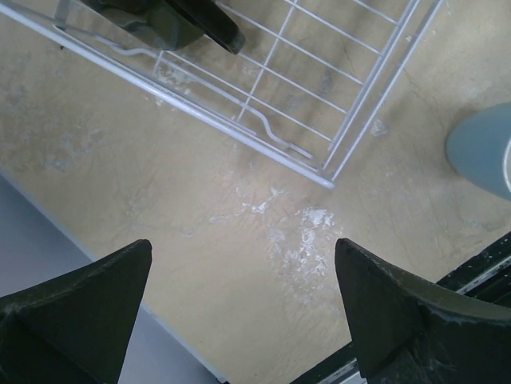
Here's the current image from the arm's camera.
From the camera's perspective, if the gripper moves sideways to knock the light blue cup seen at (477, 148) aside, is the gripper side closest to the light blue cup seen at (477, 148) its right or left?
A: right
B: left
A: right
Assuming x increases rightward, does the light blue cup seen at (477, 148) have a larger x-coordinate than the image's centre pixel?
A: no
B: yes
B: yes
